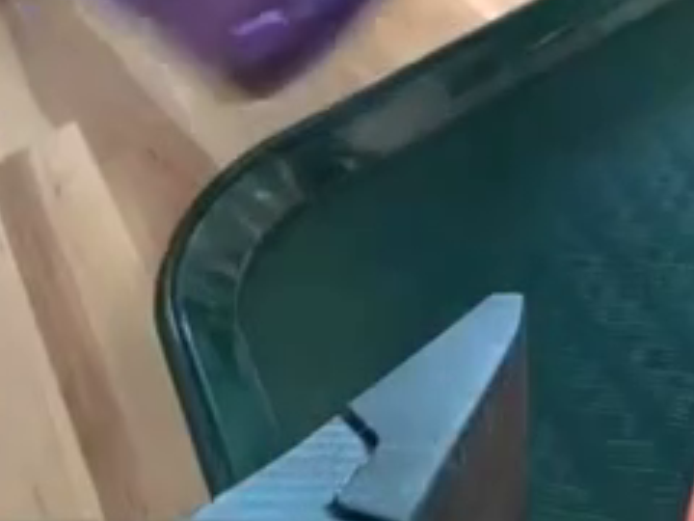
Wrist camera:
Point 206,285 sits 37.3 cm from the camera.
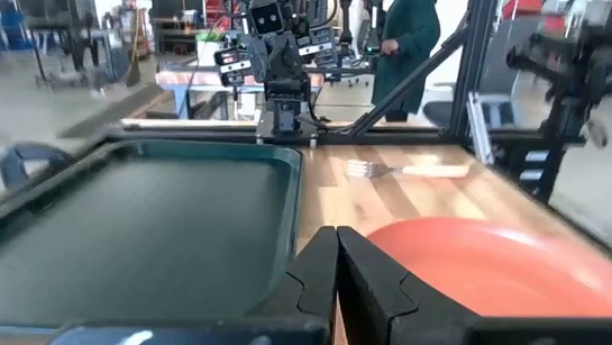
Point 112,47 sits 450.9 cm from the camera.
